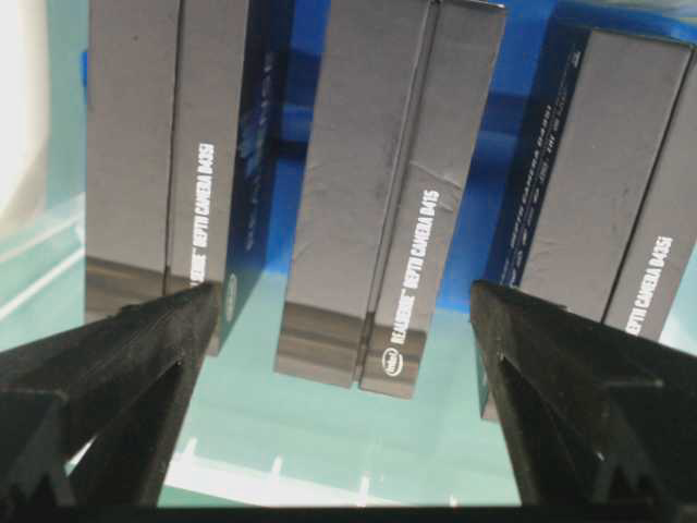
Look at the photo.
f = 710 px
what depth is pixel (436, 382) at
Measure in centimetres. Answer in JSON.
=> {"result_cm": 34.2}
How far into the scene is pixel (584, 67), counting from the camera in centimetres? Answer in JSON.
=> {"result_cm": 21.6}
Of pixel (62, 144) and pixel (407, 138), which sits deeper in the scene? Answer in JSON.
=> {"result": "pixel (62, 144)"}
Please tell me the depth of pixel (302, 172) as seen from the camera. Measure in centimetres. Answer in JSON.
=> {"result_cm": 33.3}
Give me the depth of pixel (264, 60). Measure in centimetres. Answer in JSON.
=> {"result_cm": 26.4}
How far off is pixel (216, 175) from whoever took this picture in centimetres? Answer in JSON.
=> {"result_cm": 24.4}
